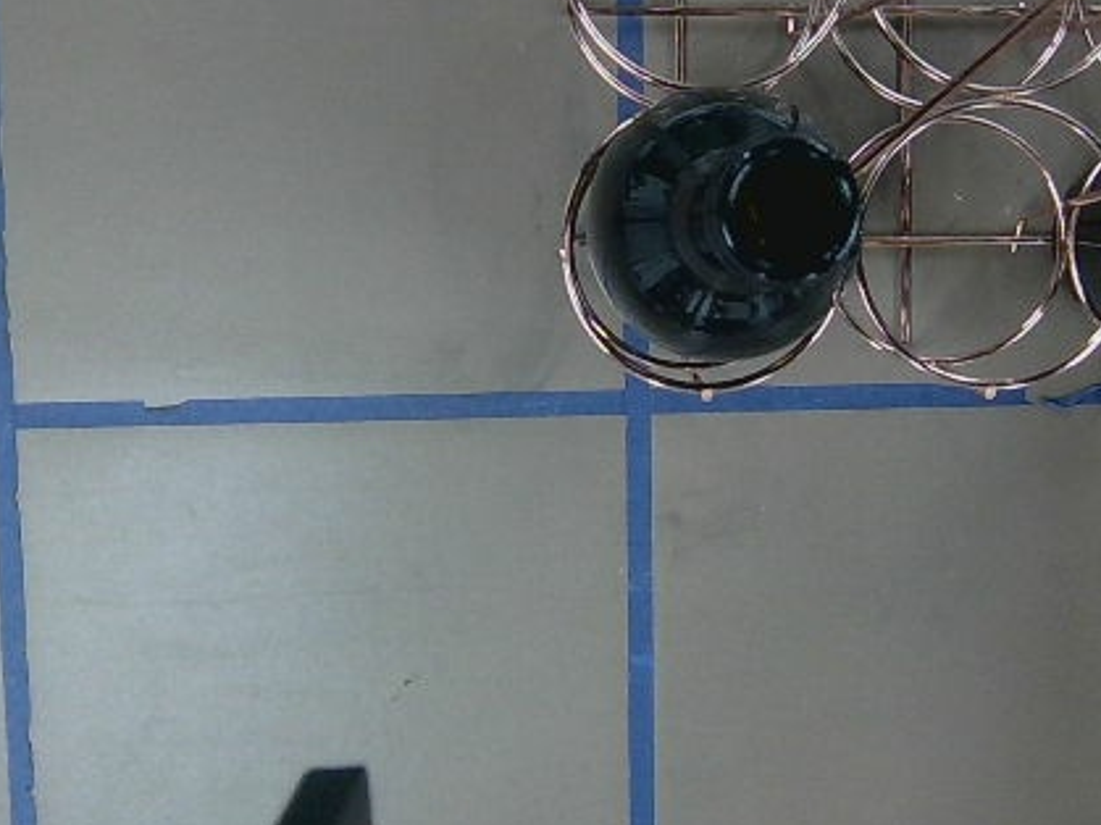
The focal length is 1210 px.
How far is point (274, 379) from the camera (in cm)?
46.9
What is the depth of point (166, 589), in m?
0.474
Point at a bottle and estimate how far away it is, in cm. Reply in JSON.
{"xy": [723, 211], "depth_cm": 21.7}
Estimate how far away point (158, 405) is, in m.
0.468
